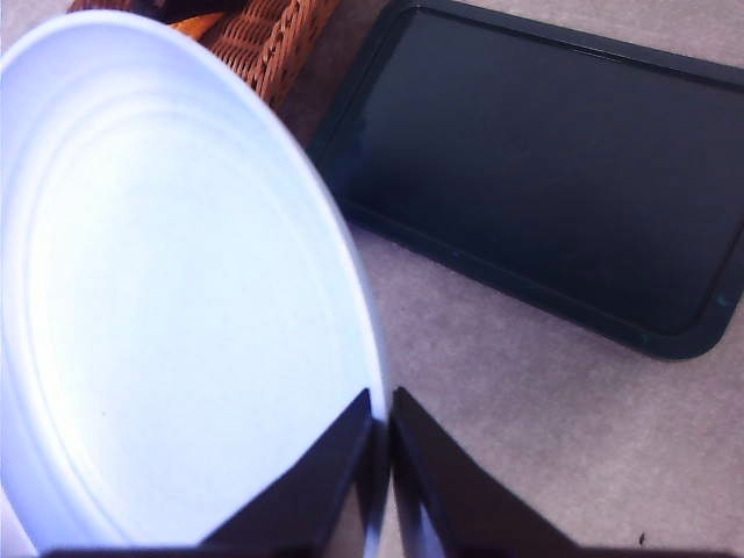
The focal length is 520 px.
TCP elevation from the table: 18.1 cm
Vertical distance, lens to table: 30.1 cm
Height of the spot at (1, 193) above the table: 17.7 cm
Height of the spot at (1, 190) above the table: 17.8 cm
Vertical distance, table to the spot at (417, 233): 0.0 cm
